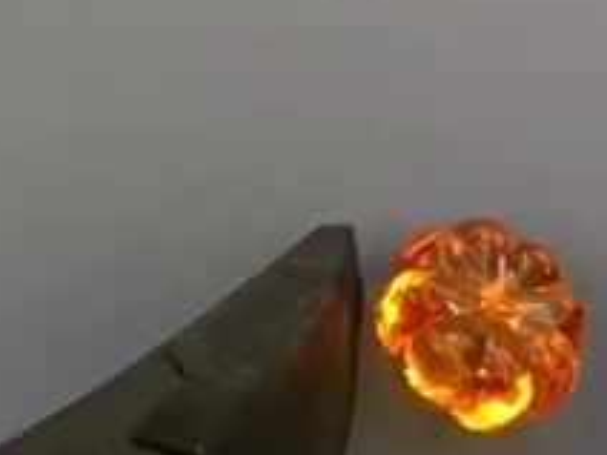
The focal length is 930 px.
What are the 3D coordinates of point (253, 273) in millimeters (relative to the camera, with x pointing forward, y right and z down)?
(107, -5, 5)

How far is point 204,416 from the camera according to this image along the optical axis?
0.067 metres

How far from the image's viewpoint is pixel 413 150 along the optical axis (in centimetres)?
10.9

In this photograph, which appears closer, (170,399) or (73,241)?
(170,399)

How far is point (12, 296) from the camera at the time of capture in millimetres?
106

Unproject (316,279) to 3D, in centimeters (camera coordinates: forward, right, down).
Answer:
(9.1, 0.2, 0.5)

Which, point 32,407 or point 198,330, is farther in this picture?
point 32,407

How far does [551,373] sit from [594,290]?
18 millimetres

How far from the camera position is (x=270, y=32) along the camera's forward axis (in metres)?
0.110

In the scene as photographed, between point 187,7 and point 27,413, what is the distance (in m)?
0.048

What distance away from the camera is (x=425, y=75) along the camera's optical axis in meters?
0.110

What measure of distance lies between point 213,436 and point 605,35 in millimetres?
75

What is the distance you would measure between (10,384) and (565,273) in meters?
0.063

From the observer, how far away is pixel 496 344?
3.75 inches

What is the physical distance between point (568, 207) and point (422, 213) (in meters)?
0.018

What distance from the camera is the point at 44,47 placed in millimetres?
109

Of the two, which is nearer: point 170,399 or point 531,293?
point 170,399

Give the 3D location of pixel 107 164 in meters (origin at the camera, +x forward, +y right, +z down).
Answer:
(0.108, -0.022, -0.007)

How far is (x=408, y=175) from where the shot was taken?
0.109 metres

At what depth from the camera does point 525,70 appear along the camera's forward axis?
0.364 ft

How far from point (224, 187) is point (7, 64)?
0.028m
